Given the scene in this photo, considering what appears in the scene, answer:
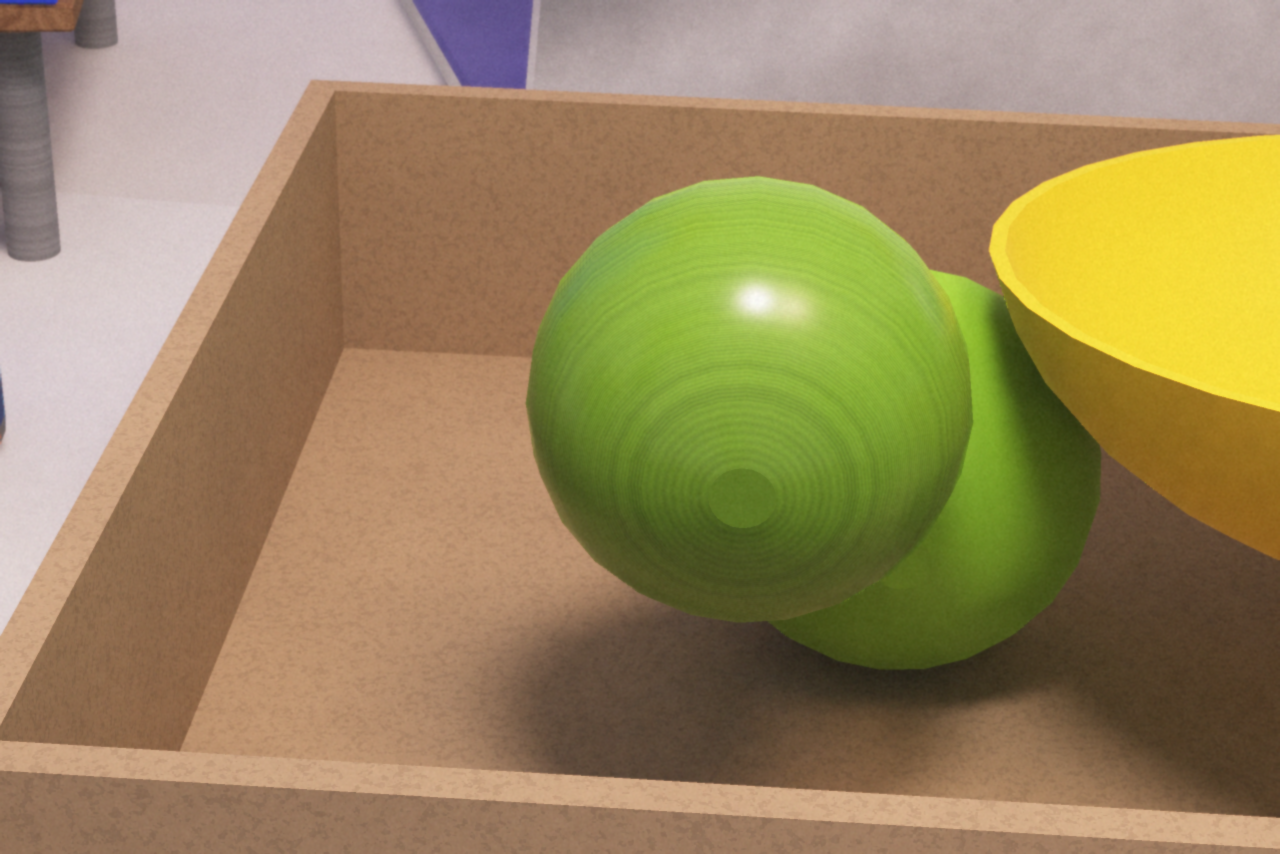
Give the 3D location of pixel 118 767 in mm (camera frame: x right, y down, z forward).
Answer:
(-77, 50, 365)

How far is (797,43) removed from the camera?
2.364ft

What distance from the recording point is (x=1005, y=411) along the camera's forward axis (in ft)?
1.573

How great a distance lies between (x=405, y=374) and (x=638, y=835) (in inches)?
11.72

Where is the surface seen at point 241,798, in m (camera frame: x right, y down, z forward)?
(-0.058, 0.055, 0.362)

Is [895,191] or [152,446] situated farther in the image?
[895,191]

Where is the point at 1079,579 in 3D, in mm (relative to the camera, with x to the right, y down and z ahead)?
(99, 34, 558)

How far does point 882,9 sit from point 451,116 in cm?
15.8

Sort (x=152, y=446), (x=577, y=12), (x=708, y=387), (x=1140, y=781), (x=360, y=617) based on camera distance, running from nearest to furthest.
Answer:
(x=708, y=387)
(x=152, y=446)
(x=1140, y=781)
(x=360, y=617)
(x=577, y=12)

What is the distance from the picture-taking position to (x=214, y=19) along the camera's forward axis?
0.904 m

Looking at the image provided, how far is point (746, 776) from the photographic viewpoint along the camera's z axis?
48.9cm

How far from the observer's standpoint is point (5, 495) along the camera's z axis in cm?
58.7

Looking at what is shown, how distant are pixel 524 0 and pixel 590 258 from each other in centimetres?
48.1

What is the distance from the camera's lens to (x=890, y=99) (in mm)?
745

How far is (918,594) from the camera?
0.485 metres

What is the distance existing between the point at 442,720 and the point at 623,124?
18.3cm

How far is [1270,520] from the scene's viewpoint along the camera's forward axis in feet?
1.384

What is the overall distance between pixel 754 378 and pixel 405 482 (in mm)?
201

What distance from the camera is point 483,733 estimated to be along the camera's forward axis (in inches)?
19.67

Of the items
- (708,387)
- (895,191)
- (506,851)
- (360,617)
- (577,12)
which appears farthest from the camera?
(577,12)

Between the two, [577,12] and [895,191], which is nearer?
[895,191]

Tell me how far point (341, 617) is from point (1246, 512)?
0.205 metres
